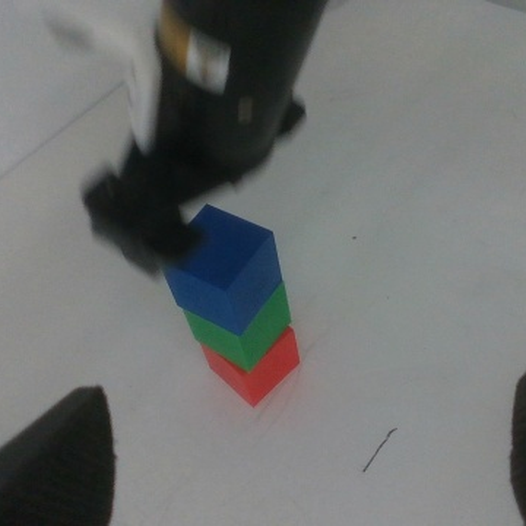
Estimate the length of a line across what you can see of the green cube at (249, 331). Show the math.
True span ~ 6.0 cm
Edge pixels: (204, 344), (289, 320)
Span in pixels = sqrt((289 - 204)**2 + (344 - 320)**2) = 88 px
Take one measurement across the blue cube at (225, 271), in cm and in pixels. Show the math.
True span ~ 6.6 cm
Edge pixels: (202, 317), (250, 222)
Span in pixels = sqrt((250 - 202)**2 + (317 - 222)**2) = 106 px
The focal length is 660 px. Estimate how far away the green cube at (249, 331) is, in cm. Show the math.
Depth = focal length * true span / span in pixels = 660 * 6.0 / 88 = 45.0 cm
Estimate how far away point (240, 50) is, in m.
0.235
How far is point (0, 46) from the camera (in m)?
0.619
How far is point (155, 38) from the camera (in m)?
0.253
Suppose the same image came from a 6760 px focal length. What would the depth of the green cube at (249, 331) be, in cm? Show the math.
Depth = focal length * true span / span in pixels = 6760 * 6.0 / 88 = 460.9 cm
